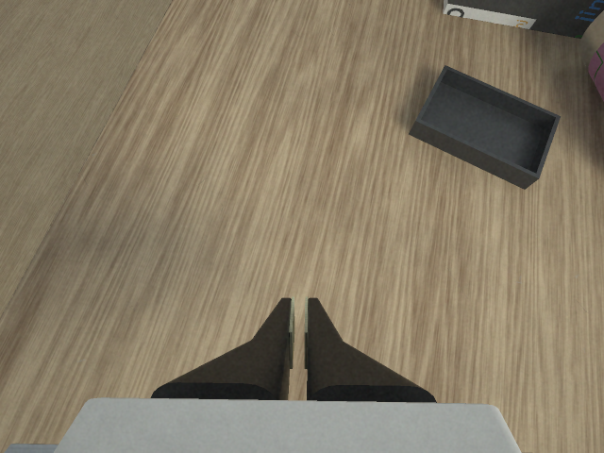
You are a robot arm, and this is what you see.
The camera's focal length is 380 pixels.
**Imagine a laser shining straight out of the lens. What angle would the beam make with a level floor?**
68 deg

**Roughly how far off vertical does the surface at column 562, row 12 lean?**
0 deg

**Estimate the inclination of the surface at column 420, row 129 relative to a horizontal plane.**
89 deg

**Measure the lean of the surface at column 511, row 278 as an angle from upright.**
90 deg

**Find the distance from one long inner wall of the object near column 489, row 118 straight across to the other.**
4 centimeters

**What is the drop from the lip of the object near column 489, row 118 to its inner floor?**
1 centimeter

